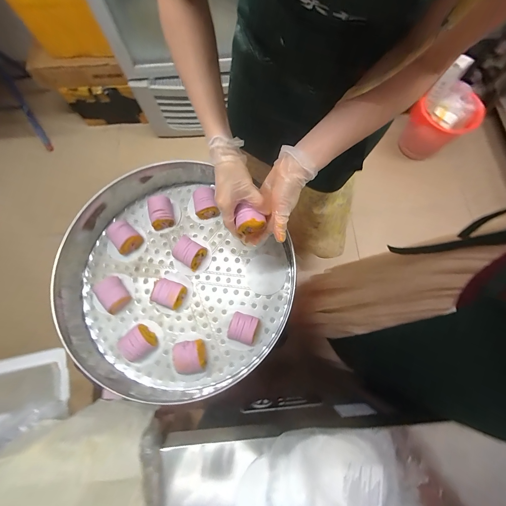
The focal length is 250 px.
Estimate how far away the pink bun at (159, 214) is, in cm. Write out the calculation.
Edge pixels: (157, 194), (163, 229)
Physical span: about 8.9 cm
Span in pixels = sqrt((163 - 157)^2 + (229 - 194)^2) = 36 px
Distance from the camera = focal length * physical span / span in pixels = 250 * 8.9 / 36 = 61.8 cm
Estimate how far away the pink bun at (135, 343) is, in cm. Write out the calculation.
Edge pixels: (123, 356), (152, 331)
Physical span: about 8.4 cm
Span in pixels = sqrt((152 - 123)^2 + (356 - 331)^2) = 38 px
Distance from the camera = focal length * physical span / span in pixels = 250 * 8.4 / 38 = 55.3 cm
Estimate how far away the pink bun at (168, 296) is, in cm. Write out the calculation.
Edge pixels: (153, 287), (184, 299)
Physical span: about 7.5 cm
Span in pixels = sqrt((184 - 153)^2 + (299 - 287)^2) = 33 px
Distance from the camera = focal length * physical span / span in pixels = 250 * 7.5 / 33 = 56.8 cm
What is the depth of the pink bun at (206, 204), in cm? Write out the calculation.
Edge pixels: (201, 186), (208, 219)
Physical span: about 8.6 cm
Span in pixels = sqrt((208 - 201)^2 + (219 - 186)^2) = 34 px
Distance from the camera = focal length * physical span / span in pixels = 250 * 8.6 / 34 = 63.2 cm
